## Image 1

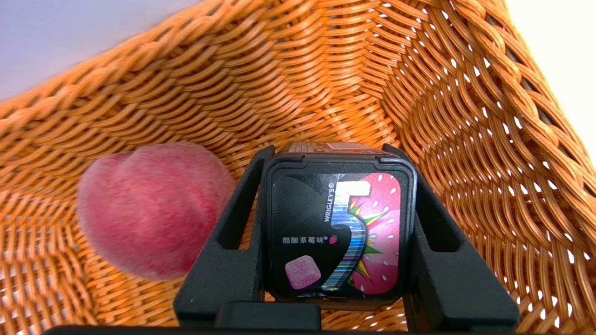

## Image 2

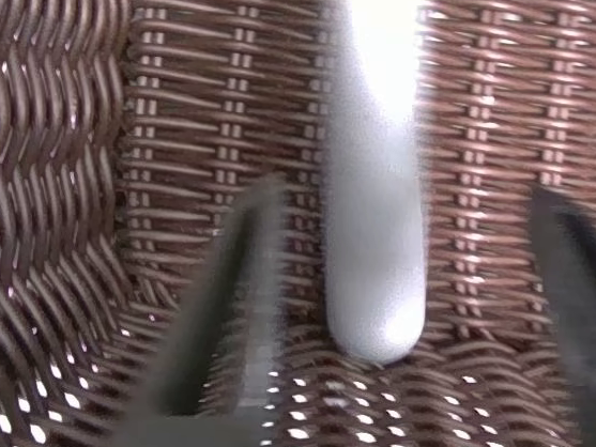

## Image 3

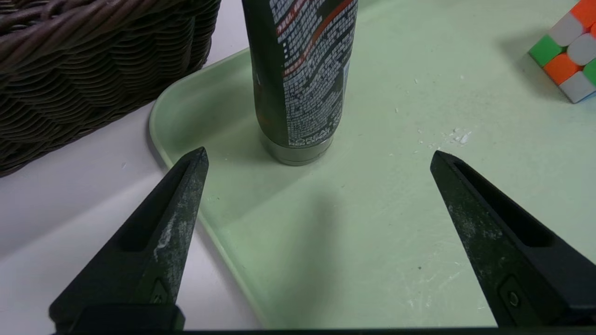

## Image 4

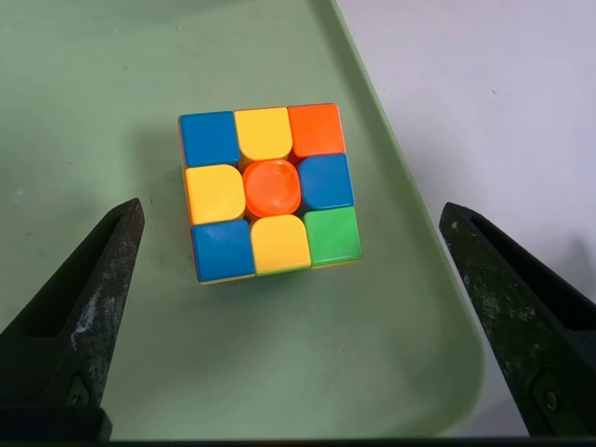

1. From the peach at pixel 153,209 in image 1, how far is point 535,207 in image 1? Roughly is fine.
roughly 6 inches
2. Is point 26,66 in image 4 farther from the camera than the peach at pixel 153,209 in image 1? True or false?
true
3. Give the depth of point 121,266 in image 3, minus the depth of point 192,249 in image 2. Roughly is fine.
-4 inches
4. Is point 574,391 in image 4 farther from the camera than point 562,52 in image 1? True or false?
false
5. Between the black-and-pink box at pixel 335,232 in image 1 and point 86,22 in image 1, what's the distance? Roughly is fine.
roughly 5 inches
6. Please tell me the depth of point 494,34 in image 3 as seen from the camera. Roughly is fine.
roughly 10 inches
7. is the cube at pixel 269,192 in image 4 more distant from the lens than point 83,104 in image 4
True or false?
false
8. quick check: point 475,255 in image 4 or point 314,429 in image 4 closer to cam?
point 475,255 in image 4
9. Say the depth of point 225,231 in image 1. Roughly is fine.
roughly 3 inches
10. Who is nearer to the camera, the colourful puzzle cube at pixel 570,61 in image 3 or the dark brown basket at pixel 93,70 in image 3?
the dark brown basket
